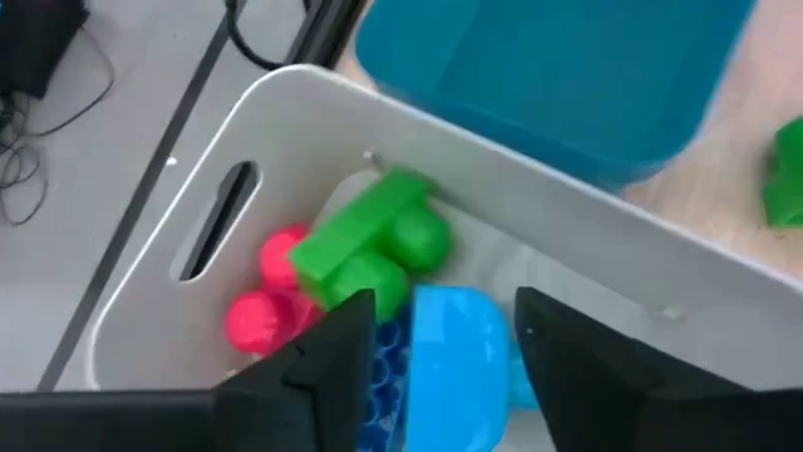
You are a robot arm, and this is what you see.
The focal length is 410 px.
**Question:** Is the light blue brick at pixel (454, 345) aligned with the gripper to within 2 cm, going by the line the gripper points along?
**Answer:** No

**Question:** Which side of the jaws is the green brick at pixel (372, 239) on in the picture, left or right?
**Answer:** Left

**Question:** In the photo, compared with the light blue brick at pixel (454, 345), is the green brick at pixel (372, 239) down or up?
**Answer:** Up

